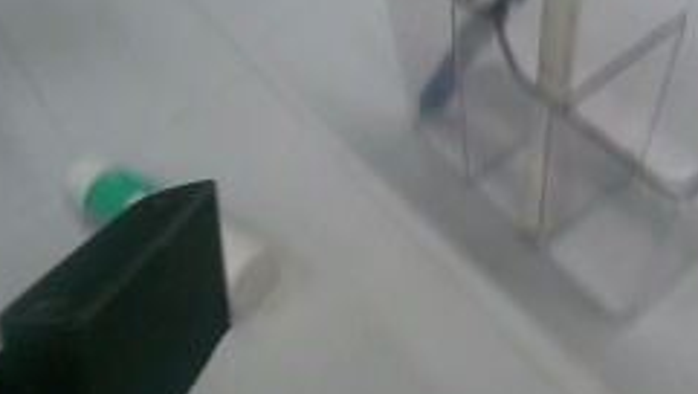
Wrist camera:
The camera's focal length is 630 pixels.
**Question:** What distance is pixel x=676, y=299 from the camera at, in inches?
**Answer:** Maybe 8.4 in.

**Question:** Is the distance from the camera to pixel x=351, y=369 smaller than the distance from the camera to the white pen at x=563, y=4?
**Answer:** Nope.

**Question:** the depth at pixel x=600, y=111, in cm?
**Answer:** 24.1 cm.

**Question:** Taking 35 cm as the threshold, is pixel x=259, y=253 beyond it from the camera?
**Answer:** Nope.

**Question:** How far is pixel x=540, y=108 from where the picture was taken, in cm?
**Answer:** The depth is 17.4 cm.

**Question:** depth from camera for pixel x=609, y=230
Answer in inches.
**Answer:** Its depth is about 7.2 in.

